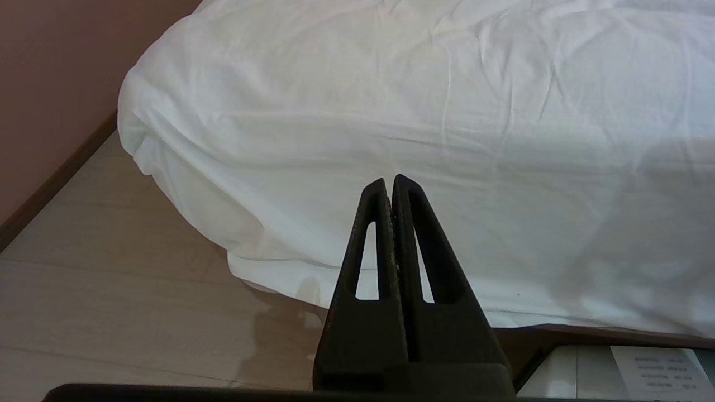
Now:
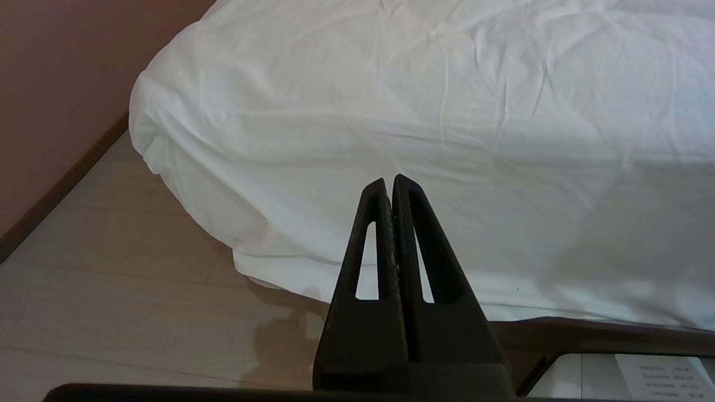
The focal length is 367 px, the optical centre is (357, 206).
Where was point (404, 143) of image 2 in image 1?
[405, 147]
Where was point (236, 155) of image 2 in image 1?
[229, 157]
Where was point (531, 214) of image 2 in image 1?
[535, 220]
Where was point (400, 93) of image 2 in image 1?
[400, 94]
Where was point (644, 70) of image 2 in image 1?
[657, 73]
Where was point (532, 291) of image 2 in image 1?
[534, 297]
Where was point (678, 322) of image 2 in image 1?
[682, 331]
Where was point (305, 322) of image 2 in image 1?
[304, 322]
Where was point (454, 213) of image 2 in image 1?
[455, 219]
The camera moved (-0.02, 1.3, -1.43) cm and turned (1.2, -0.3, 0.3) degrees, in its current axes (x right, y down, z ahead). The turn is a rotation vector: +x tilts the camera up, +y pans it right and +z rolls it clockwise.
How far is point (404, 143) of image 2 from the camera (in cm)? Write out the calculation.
In image 1: (405, 147)
Lens distortion: small
With the camera's turn undone = (405, 147) rotated by (-1.2, 0.3, -0.3) degrees = (407, 155)
Parallax in y = 155 − 143 = 12 px
Pixels from centre = 155 − 206 = -51 px
Depth = (focal length × move down − pixels from centre × move ahead) ÷ parallax = (367 × 1.3 − (-51) × (-1.43)) ÷ 12 = (477.1 − 72.93) ÷ 12 = 404.17 ÷ 12 = 33.7 cm
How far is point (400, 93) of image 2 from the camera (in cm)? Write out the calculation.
In image 1: (400, 94)
Lens distortion: small
With the camera's turn undone = (400, 94) rotated by (-1.2, 0.3, -0.3) degrees = (401, 102)
Parallax in y = 102 − 93 = 9 px, too small to triangulate
Depth by eye ≈ 34.7 cm
